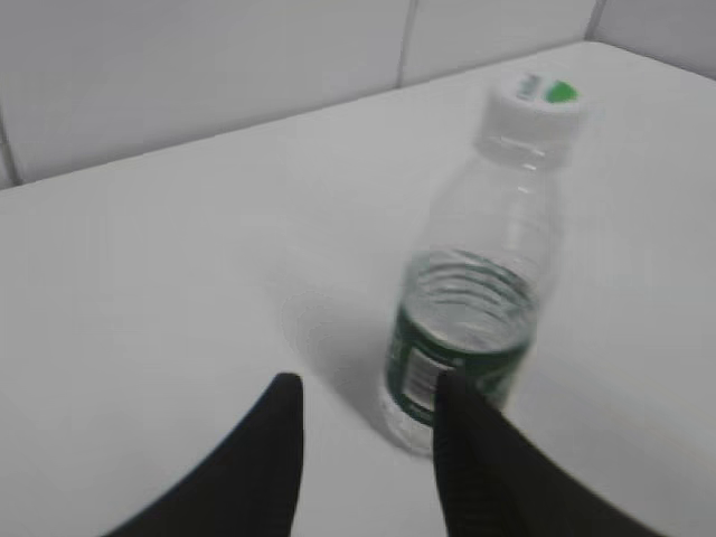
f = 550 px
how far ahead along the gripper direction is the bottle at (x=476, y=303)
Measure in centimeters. ~7.9 cm
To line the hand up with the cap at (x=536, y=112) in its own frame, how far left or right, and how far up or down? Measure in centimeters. right 5.0 cm, up 5.2 cm
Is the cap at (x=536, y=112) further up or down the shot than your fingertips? up
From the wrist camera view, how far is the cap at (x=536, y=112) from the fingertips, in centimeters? ~9.9 cm
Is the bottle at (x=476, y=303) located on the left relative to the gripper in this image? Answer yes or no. no
